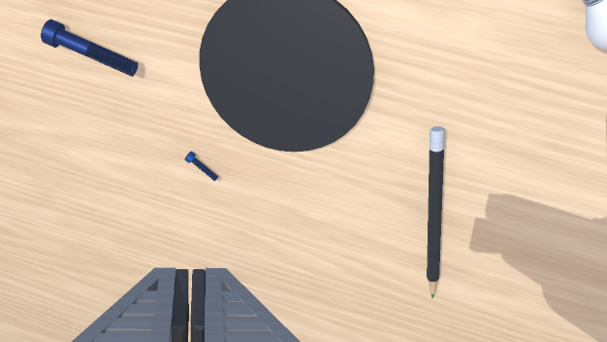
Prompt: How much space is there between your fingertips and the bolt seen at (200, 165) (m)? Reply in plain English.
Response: Around 0.315 metres, I'd say.

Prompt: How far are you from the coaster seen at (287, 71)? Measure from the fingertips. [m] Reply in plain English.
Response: About 0.270 metres straight-line.

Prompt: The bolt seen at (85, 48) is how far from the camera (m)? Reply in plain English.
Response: The bolt seen at (85, 48) sits about 0.381 metres away.

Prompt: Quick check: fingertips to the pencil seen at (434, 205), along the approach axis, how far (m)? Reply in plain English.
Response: The pencil seen at (434, 205) is 0.241 metres ahead.

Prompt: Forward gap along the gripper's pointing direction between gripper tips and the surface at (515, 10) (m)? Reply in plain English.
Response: Still 0.220 metres.

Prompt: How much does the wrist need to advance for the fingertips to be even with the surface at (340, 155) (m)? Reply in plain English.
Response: 0.266 metres or so.

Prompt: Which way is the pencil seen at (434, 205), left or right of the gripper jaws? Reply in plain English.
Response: My answer: right.

